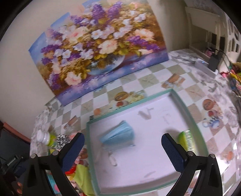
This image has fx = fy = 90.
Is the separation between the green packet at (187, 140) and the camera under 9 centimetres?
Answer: no
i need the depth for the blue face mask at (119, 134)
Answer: about 22.7 centimetres
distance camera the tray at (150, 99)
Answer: about 26.3 centimetres
